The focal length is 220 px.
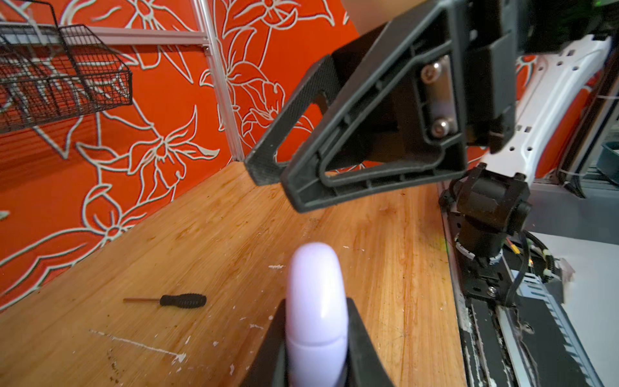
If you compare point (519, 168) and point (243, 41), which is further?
point (243, 41)

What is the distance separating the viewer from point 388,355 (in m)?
0.274

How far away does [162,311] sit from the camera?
13.78 inches

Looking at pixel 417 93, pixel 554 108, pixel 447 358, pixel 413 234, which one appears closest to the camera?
pixel 417 93

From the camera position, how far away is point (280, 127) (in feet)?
0.372

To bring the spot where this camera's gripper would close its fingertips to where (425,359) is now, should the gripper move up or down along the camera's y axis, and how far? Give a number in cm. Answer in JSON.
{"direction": "down", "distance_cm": 14.9}

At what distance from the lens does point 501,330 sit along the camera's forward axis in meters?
0.292

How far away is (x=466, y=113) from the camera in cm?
9.2

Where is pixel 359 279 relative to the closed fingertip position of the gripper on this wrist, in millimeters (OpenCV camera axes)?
(78, 98, 274)

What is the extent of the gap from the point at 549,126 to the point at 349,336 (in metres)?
0.393

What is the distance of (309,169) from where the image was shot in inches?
3.01

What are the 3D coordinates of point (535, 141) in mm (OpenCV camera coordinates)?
(301, -57, 295)

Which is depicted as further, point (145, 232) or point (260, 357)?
point (145, 232)

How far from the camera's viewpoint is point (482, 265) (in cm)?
35.7

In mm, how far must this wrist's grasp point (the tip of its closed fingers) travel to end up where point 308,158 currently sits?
63

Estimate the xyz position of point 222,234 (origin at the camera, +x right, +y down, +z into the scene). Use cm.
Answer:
(-21.1, 10.3, 49.7)

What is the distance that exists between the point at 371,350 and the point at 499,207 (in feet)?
1.098

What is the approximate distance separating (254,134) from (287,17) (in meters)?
0.382

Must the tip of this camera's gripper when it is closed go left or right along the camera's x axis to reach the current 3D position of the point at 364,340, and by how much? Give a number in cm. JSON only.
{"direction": "right", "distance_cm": 1.8}

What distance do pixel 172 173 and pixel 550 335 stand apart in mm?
863

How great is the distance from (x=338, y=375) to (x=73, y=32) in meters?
0.674

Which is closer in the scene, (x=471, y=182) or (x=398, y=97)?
(x=398, y=97)

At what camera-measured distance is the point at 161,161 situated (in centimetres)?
62.9

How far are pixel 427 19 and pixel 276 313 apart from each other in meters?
0.110

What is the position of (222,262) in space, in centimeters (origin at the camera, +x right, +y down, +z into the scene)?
(-18.2, 14.0, 42.8)

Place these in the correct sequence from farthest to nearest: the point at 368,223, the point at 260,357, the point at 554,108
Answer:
the point at 368,223 → the point at 554,108 → the point at 260,357

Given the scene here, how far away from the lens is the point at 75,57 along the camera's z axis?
428 mm
